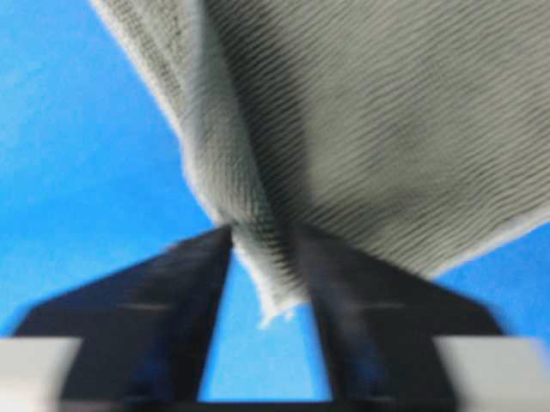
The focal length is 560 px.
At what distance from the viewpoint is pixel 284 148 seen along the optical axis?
16.4 cm

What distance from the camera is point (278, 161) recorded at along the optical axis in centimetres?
16.5

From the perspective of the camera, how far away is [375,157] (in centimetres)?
16.2

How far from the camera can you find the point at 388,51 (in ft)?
0.52

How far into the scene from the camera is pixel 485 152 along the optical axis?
161mm

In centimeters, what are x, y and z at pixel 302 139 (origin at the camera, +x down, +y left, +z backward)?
(-2.2, -0.9, -16.4)

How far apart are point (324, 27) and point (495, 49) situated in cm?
4.9

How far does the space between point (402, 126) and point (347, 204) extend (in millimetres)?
28

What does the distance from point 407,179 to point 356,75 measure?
0.03 m

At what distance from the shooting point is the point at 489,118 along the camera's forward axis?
0.16m

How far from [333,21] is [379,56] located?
17 mm

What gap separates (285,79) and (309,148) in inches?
0.84

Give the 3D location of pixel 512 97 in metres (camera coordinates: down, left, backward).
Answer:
(-0.034, -0.069, -0.160)

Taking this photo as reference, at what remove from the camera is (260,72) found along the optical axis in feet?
0.53

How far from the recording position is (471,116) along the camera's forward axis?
16.1 cm

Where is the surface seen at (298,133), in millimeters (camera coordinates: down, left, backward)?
(-24, -8, -164)

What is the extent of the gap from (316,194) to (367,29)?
0.162ft

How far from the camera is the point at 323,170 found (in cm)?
16.4
